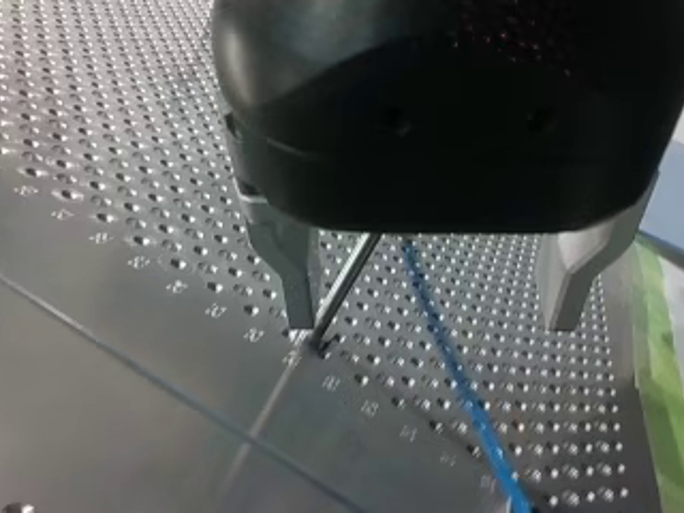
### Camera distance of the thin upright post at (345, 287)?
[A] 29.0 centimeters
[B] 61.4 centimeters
A

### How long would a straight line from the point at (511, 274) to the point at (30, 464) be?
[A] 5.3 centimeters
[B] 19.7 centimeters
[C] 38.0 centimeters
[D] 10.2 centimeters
C

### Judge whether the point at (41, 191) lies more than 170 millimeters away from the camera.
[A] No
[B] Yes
B

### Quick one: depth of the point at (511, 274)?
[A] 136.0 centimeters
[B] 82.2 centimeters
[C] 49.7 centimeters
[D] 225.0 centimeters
C

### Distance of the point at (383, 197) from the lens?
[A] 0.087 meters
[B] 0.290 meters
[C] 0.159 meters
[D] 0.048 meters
A

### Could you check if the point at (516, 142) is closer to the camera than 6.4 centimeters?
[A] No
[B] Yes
A

